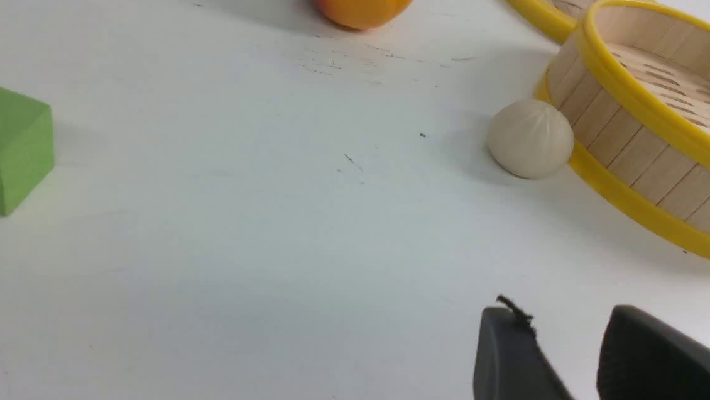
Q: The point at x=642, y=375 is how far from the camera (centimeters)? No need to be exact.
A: roughly 10 cm
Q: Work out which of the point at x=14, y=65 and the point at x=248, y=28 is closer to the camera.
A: the point at x=14, y=65
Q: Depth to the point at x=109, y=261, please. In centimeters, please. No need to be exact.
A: roughly 22 cm
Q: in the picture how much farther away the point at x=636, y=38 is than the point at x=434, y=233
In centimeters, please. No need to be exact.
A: roughly 18 cm
